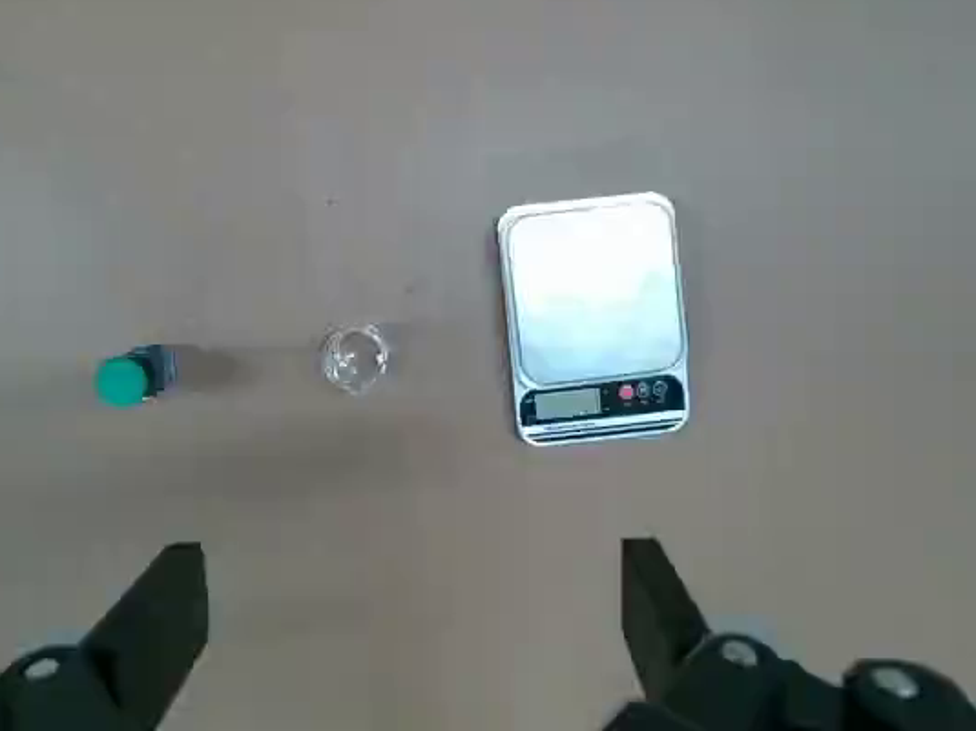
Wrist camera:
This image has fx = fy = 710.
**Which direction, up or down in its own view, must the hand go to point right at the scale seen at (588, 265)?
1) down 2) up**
2

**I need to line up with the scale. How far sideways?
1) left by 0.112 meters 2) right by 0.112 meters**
2

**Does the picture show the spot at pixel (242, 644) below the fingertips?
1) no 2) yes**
2

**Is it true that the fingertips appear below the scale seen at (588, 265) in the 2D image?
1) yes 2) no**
1

